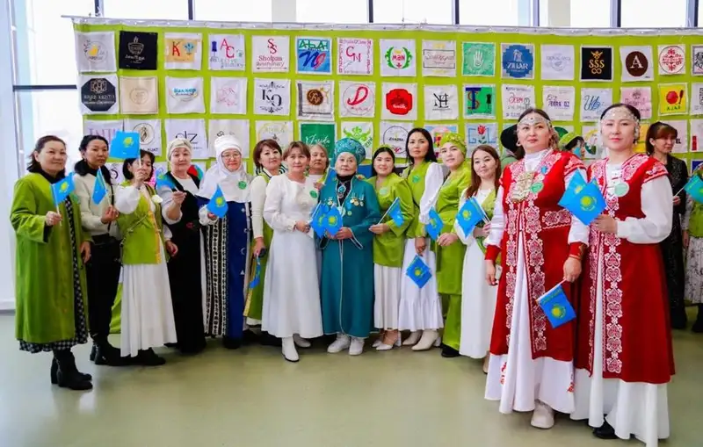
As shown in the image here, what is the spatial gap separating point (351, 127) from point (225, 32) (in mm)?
1366

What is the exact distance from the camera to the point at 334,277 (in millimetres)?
3980

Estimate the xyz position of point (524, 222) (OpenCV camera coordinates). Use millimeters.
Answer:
(821, -4, 2707)

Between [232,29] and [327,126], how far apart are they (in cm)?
116

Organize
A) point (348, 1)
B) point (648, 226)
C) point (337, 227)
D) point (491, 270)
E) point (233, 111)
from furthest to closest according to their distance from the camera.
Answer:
1. point (348, 1)
2. point (233, 111)
3. point (337, 227)
4. point (491, 270)
5. point (648, 226)

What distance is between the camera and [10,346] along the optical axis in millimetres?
4410

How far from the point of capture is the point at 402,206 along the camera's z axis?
400 cm

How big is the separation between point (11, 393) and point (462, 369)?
9.06 ft

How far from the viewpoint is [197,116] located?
16.2 ft

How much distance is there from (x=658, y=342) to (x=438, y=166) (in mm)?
1939

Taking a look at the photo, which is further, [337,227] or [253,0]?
[253,0]

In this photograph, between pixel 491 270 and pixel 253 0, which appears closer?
pixel 491 270

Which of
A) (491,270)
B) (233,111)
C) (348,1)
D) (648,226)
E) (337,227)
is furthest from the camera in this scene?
(348,1)

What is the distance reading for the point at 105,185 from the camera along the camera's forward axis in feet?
11.4

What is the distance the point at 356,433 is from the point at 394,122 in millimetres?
3074

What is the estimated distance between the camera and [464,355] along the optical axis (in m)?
3.77

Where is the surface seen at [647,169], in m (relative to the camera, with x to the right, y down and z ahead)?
(1.27, -0.23, 2.44)

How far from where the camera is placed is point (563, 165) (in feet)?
8.73

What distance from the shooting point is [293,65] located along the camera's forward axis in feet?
16.4

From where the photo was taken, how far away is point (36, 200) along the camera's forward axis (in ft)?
10.6

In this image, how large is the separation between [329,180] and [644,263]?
2176mm

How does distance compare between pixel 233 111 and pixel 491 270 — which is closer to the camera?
pixel 491 270

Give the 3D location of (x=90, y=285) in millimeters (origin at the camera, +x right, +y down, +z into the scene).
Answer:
(-1683, 402, 3666)
